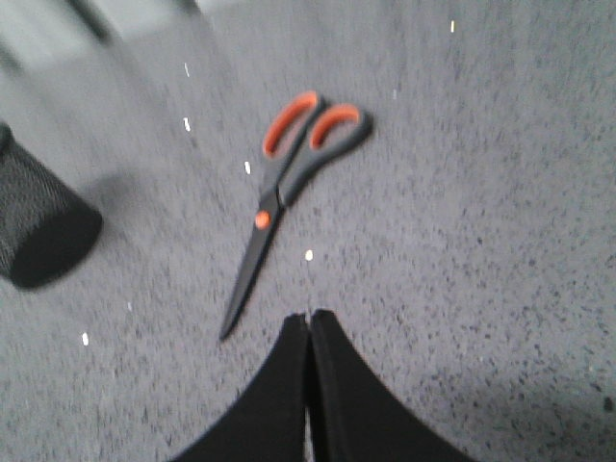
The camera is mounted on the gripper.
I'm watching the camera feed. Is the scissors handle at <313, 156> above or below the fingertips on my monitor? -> above
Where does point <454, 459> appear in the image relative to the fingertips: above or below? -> below
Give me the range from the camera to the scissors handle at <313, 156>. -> 31.9cm
